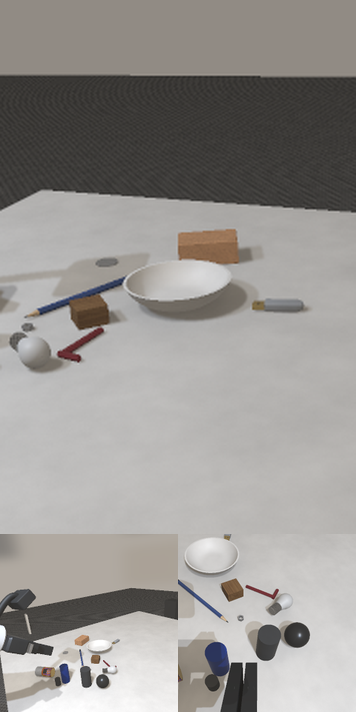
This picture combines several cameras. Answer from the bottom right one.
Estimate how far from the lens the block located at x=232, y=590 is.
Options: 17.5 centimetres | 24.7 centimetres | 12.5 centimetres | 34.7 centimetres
34.7 centimetres

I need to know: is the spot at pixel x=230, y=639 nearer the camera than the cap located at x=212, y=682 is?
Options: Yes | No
No

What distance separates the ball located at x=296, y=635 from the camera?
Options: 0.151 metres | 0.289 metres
0.289 metres

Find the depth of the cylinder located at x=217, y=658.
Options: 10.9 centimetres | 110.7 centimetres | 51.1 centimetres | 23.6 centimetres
23.6 centimetres

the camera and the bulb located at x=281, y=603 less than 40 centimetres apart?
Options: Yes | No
Yes

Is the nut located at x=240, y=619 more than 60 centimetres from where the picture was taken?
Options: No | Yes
No

